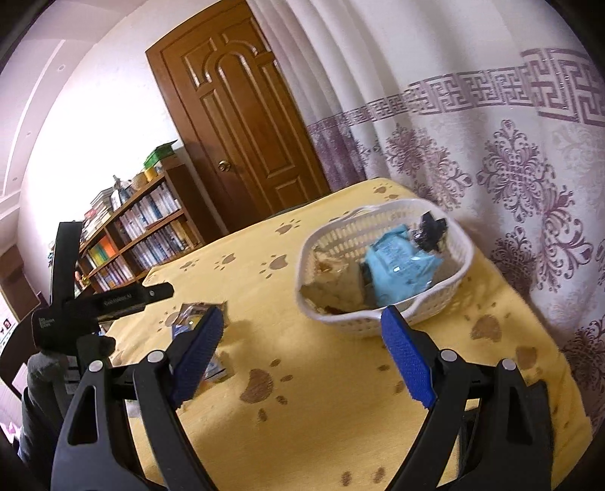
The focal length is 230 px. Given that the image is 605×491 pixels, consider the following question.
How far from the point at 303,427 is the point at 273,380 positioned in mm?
68

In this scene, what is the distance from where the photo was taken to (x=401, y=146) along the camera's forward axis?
19.48 inches

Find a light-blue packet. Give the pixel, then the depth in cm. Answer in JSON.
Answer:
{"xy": [397, 268], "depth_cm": 18.7}

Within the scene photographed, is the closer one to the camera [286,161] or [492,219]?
[492,219]

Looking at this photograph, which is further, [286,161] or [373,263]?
[286,161]

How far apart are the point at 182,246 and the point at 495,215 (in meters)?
1.65

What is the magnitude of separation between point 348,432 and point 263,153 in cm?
144.1

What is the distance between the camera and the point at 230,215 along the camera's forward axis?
1.56 m

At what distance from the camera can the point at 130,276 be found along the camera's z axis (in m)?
1.62

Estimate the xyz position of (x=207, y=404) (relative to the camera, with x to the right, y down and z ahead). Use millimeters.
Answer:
(-109, 184, 210)

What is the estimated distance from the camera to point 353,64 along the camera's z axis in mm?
412

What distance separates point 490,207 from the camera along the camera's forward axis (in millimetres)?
255

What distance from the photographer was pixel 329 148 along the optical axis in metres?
1.00

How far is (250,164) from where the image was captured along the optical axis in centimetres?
138.4

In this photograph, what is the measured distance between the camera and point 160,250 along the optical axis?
1.50 metres

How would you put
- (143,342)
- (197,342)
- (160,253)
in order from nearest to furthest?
(197,342), (143,342), (160,253)

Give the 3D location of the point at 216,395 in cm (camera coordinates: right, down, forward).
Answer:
(-9.9, 17.4, 21.8)

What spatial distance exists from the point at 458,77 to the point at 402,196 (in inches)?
11.04
